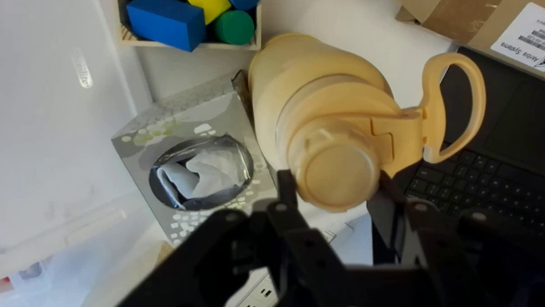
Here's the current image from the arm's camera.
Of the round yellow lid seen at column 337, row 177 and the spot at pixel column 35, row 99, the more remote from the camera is the spot at pixel column 35, row 99.
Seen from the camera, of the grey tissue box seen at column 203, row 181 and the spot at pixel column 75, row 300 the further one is the spot at pixel column 75, row 300.
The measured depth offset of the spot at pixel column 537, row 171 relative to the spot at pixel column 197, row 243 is 34.7cm.
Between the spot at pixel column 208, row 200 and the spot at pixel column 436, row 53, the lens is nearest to the spot at pixel column 208, row 200.
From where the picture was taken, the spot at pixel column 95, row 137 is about 35.0cm away.
